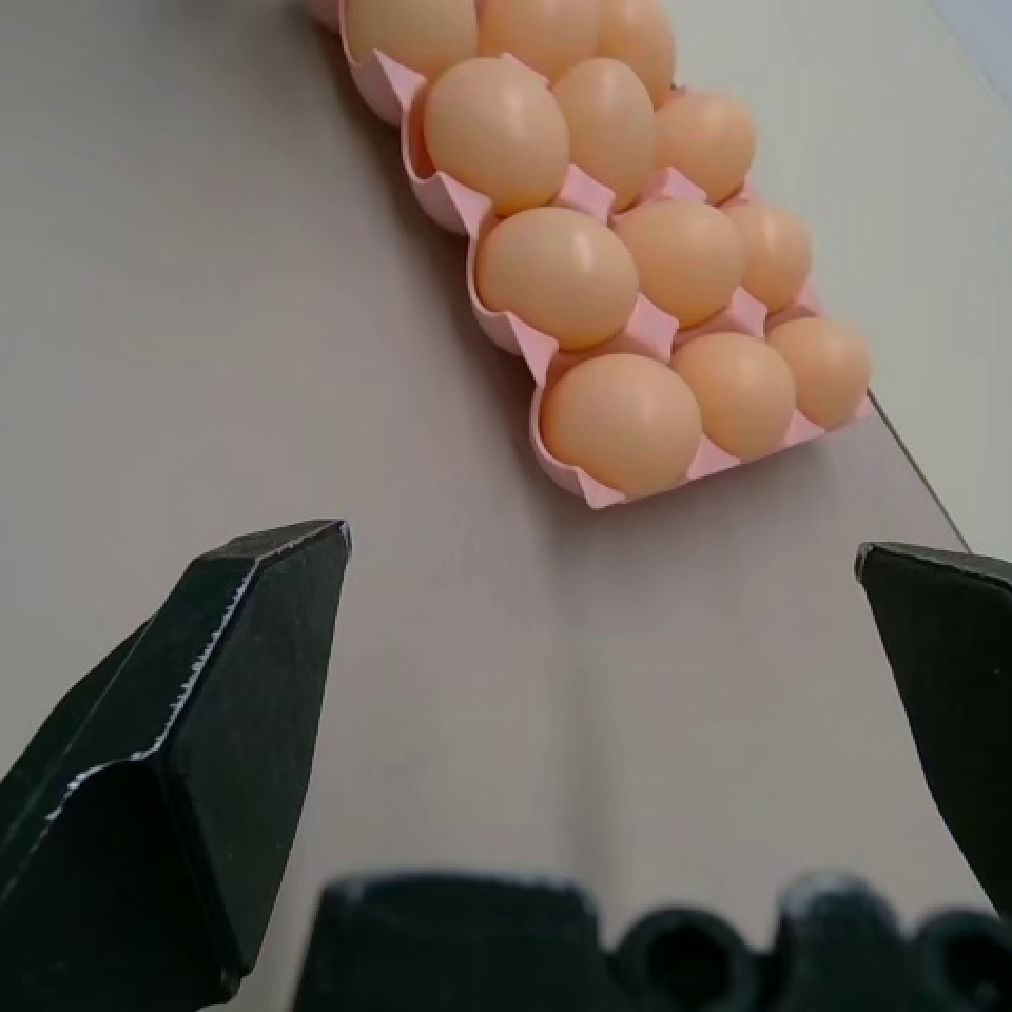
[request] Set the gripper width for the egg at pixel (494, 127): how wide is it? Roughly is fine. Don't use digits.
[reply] four centimetres
